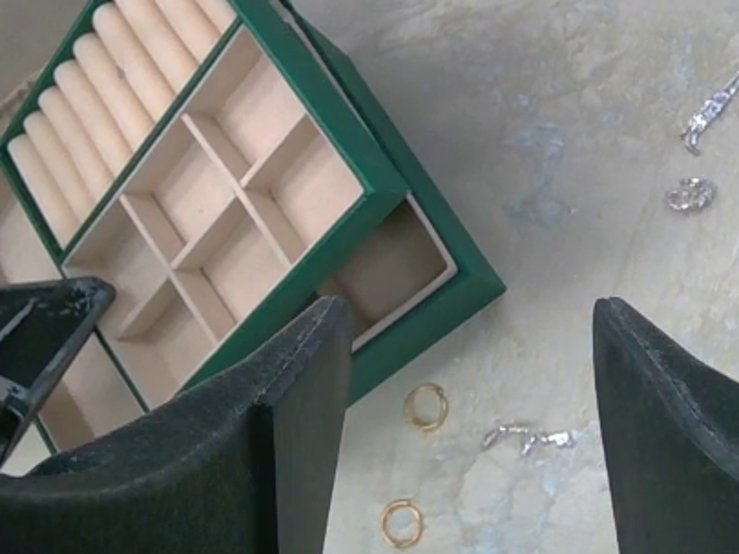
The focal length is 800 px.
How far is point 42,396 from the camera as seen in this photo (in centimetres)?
30.6

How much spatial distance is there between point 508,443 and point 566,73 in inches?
7.53

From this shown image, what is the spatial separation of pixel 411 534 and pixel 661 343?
0.310 m

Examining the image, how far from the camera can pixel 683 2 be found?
378 mm

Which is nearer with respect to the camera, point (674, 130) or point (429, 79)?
point (674, 130)

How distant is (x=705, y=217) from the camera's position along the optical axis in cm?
35.8

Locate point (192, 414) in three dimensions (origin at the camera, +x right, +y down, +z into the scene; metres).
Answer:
(-0.020, 0.015, 0.094)

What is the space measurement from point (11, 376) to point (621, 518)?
0.258m

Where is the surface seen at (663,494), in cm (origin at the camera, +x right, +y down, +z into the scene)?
(3.5, 2.6, 9.1)

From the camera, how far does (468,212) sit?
1.351 ft

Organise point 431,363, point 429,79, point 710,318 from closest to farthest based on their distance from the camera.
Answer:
1. point 710,318
2. point 431,363
3. point 429,79

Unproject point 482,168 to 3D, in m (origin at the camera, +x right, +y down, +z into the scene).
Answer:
(0.061, -0.057, 0.412)

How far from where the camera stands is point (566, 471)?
370 millimetres

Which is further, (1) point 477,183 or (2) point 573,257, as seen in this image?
(1) point 477,183

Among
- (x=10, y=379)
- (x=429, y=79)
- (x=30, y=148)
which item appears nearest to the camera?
(x=10, y=379)

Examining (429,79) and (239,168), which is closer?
(239,168)

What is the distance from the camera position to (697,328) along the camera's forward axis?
0.353 m

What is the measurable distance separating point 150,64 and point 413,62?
16.0cm

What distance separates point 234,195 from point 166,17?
0.080 meters

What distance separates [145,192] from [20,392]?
0.308 feet

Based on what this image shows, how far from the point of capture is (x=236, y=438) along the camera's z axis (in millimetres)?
86

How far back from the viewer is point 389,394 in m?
0.415

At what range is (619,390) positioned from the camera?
0.390 feet
